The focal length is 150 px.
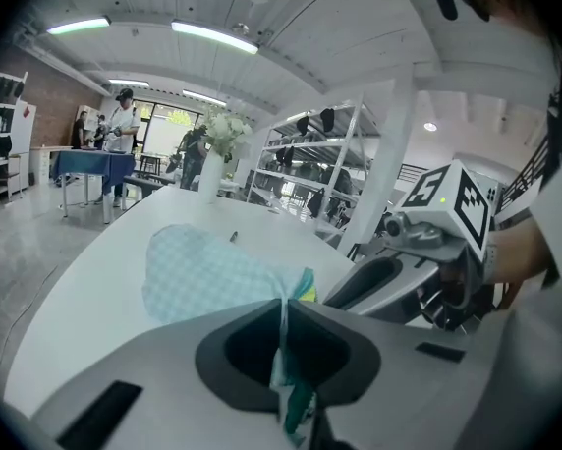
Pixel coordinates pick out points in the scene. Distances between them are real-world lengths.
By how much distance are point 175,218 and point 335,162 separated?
208.8 cm

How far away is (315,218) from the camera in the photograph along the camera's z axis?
1357 mm

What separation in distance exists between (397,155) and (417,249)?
168.8cm

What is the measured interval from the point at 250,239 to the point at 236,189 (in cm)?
212.1

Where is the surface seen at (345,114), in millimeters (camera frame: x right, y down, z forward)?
(679, -1182, 1301)

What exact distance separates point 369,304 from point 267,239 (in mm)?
318

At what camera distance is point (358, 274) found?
14.6 centimetres

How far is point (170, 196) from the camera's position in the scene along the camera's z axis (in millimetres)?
452

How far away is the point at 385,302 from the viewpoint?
0.088 meters

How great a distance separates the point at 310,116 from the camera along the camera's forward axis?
163.8 centimetres

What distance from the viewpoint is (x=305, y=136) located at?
1.806 metres

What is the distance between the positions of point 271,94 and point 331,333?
4322 mm

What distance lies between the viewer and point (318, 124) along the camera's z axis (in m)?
1.787

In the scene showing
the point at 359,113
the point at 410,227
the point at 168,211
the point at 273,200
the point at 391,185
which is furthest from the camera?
the point at 273,200

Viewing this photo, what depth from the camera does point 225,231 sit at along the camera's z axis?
0.351 metres

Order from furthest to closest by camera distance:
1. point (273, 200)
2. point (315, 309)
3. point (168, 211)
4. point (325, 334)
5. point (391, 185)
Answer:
point (273, 200)
point (391, 185)
point (168, 211)
point (315, 309)
point (325, 334)

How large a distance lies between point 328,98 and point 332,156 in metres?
1.546

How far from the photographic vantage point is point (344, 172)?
4.676 ft

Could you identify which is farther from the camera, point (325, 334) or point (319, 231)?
point (319, 231)

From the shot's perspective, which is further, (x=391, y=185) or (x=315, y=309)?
(x=391, y=185)

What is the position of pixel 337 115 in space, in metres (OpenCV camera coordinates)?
(0.624, -1.227, 1.385)

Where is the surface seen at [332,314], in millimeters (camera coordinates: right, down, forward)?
(31, 54, 78)

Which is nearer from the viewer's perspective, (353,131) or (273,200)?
(353,131)
